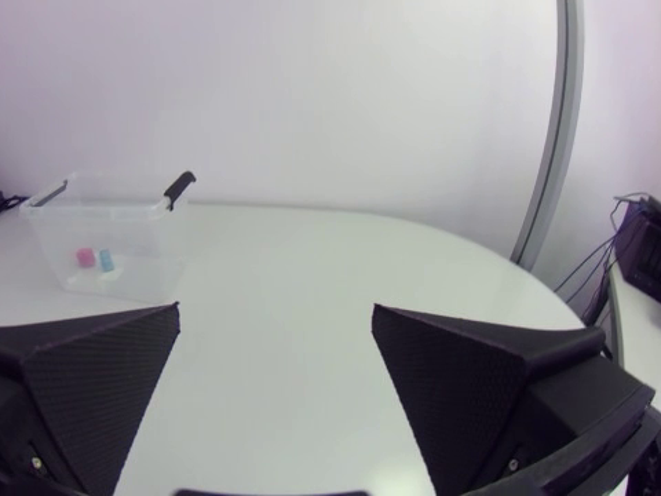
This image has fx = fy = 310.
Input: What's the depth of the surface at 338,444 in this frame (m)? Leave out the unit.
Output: 0.298
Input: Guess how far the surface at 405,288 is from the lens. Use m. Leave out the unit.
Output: 0.558
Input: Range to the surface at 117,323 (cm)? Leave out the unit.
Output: 6.8
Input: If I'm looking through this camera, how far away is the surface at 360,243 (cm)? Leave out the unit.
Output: 68.1
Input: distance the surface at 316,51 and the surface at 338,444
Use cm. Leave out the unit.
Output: 71.4
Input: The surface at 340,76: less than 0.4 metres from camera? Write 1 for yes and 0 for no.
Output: 0
